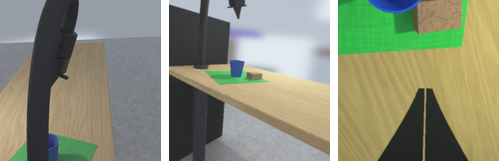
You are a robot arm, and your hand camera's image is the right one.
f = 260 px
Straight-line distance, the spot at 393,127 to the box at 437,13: 24.3 cm.
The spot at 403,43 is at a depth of 42.6 cm.
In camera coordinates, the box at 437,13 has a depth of 38.0 cm.
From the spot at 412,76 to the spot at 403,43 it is 6.9 cm.
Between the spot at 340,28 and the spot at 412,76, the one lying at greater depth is the spot at 412,76.
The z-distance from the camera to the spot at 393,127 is 51.0 cm.
